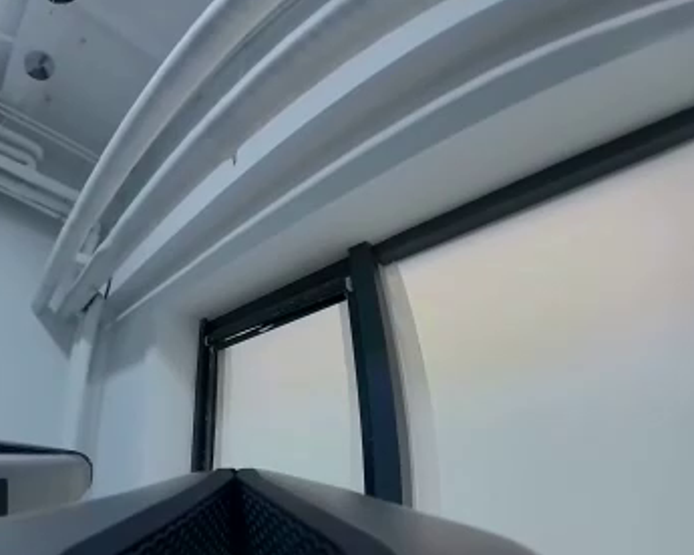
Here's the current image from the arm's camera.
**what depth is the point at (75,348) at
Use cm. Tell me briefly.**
126.8 centimetres, roughly.

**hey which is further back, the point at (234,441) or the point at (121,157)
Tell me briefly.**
The point at (234,441) is deeper.

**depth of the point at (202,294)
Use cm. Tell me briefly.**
That's 122.1 centimetres.

